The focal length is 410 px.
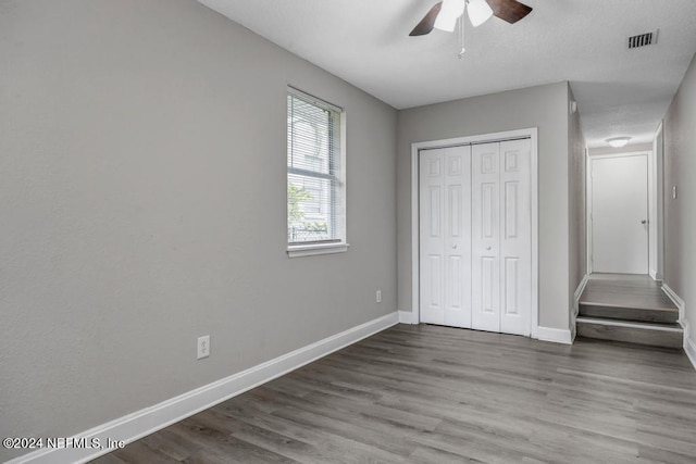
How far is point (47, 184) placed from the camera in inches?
71.9

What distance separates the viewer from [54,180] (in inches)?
72.9

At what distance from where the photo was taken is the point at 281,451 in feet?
6.69

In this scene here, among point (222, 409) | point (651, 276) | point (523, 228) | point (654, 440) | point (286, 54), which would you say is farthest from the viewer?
point (651, 276)

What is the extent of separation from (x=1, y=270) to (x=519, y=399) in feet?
9.27

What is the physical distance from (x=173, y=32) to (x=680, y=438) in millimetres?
3496

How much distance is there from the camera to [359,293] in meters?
4.11

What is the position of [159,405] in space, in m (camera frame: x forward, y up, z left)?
(2.29, -0.96, 1.04)

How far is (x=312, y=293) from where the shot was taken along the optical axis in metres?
3.47

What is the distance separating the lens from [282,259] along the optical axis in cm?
315

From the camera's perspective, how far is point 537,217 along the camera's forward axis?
4.04m

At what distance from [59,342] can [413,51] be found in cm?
295

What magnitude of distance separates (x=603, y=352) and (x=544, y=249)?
1023mm

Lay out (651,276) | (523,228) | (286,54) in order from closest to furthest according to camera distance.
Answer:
(286,54) → (523,228) → (651,276)

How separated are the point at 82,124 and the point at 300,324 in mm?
2058

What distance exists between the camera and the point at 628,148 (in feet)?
23.6

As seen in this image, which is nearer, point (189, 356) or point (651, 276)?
point (189, 356)

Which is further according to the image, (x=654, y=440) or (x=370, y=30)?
(x=370, y=30)

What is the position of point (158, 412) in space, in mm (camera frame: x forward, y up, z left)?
(2268, -988, 1039)

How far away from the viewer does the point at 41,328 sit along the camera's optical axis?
1809mm

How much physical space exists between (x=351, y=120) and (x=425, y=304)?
2223 mm

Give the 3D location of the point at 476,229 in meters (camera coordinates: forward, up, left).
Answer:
(4.39, 0.02, -1.37)

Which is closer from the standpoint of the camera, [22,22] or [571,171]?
[22,22]
